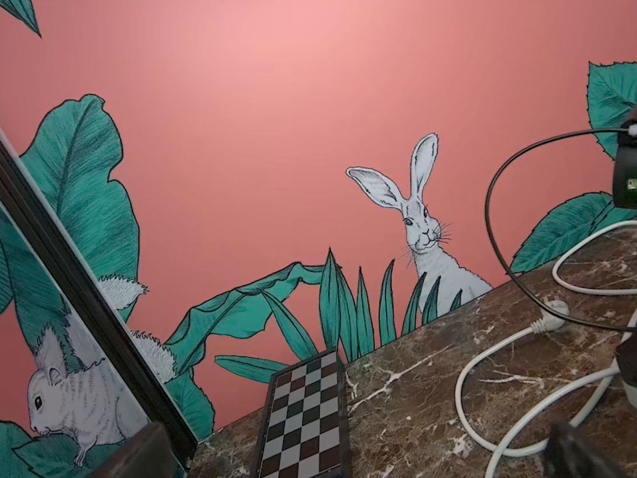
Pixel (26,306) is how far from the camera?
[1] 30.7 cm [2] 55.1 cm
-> 2
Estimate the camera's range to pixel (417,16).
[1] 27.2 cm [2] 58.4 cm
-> 2
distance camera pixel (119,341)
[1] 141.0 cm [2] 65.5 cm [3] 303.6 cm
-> 2
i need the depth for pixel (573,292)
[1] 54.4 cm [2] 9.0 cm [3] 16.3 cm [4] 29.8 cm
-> 1
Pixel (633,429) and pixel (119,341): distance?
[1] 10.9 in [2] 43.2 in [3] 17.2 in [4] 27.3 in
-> 4
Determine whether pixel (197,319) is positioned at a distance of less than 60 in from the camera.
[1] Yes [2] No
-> 1
